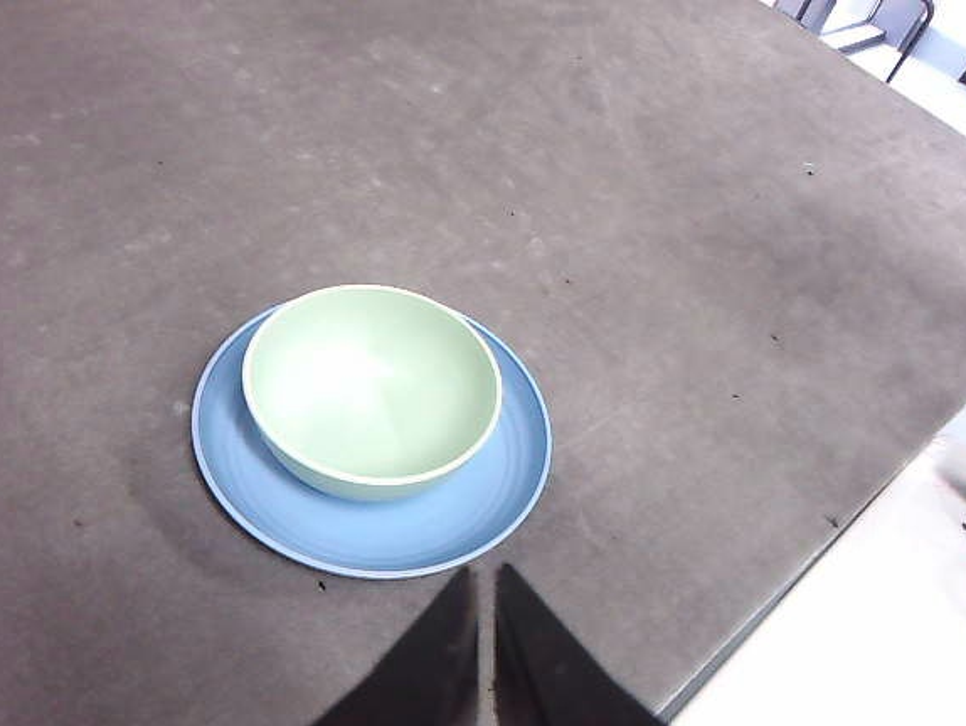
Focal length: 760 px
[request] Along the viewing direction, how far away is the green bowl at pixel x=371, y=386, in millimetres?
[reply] 459 mm
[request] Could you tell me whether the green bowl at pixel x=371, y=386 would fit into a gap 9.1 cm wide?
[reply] no
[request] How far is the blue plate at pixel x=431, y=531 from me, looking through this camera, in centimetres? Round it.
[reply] 41 cm
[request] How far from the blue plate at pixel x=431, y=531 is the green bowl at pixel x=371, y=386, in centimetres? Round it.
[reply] 10 cm
